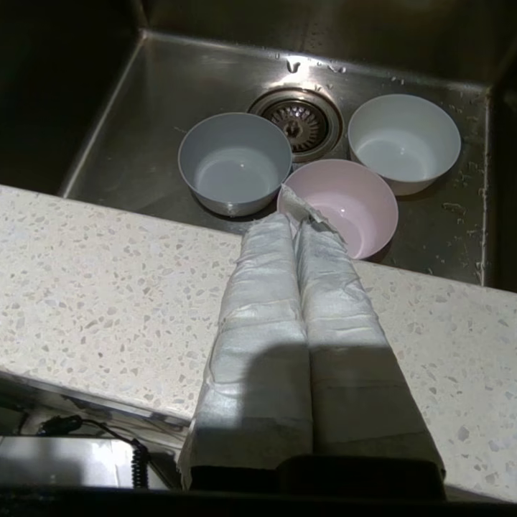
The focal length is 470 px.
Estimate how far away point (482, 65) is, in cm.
54.2
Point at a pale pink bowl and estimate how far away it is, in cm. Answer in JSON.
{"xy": [348, 204], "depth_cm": 48.9}
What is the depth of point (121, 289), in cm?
22.2
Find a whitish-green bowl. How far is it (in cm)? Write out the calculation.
Location: (405, 138)
Opposite edges: (364, 102), (443, 173)
Span in pixels = sqrt((443 - 364)**2 + (173 - 102)**2) = 106 px
Physical span ~ 12.0 cm
Distance = focal length * physical span / span in pixels = 470 * 12.0 / 106 = 53.2 cm
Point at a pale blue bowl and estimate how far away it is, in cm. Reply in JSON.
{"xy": [235, 161], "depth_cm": 53.0}
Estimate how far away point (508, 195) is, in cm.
46.7
